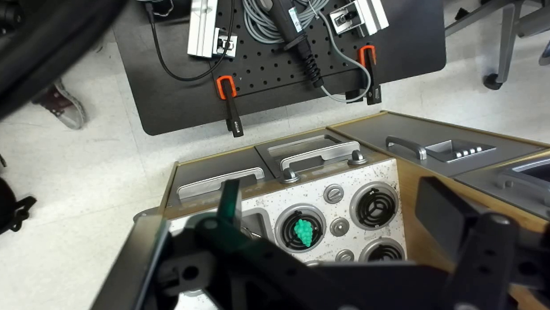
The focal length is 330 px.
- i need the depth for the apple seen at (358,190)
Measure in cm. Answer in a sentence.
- I don't see any apple in this image.
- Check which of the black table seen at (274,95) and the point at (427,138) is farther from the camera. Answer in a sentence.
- Ranking the black table seen at (274,95) and the point at (427,138) by depth, the farther comes out as the point at (427,138).
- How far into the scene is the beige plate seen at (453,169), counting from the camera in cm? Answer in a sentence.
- The camera can't see the beige plate from here.
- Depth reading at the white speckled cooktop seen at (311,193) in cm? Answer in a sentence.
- The white speckled cooktop seen at (311,193) lies at roughly 82.6 cm from the camera.
